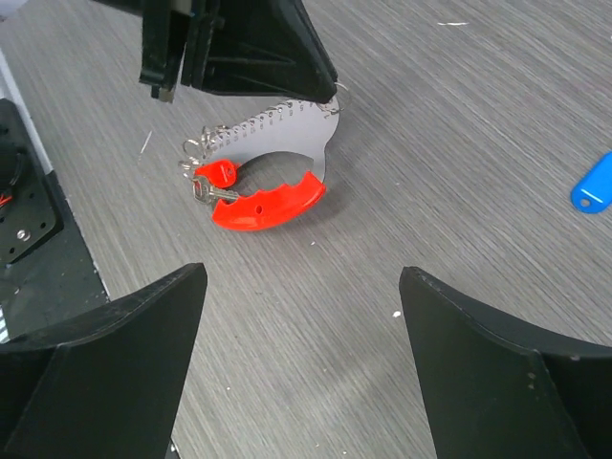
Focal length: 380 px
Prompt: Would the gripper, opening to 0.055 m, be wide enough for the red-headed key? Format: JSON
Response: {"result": true}

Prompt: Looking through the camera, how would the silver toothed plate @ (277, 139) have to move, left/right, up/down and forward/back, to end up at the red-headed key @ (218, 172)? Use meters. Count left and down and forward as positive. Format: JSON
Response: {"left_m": 0.049, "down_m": 0.028, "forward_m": 0.000}

